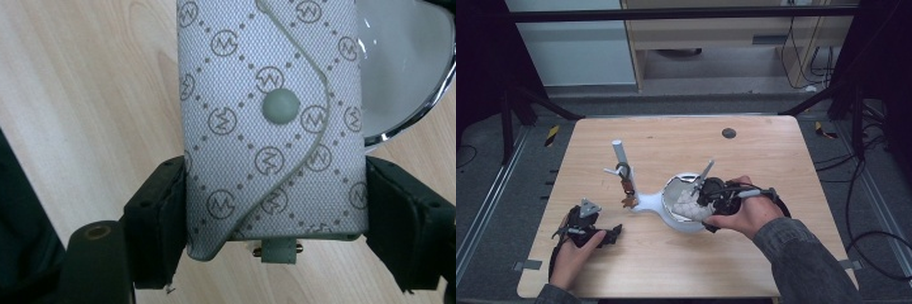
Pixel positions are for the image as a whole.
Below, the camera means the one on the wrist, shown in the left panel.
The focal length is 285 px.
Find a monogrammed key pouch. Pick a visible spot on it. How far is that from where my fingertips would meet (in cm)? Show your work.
Where the fingertips would meet: pixel (274, 173), depth: about 11.2 cm
Monogrammed key pouch: pixel (272, 117), depth: about 8.1 cm
Ahead = object depth - fingertip depth = 8.1 - 11.2 = -3.1 cm
Right of the fingertips: about -0.3 cm
Down from the fingertips: about -1.7 cm
Distance = sqrt(ahead^2 + right^2 + down^2) = sqrt((-3.1)^2 + (-0.3)^2 + (-1.7)^2) = 3.5 cm
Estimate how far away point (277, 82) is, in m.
0.082
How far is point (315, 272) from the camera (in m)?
0.232
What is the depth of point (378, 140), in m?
0.143
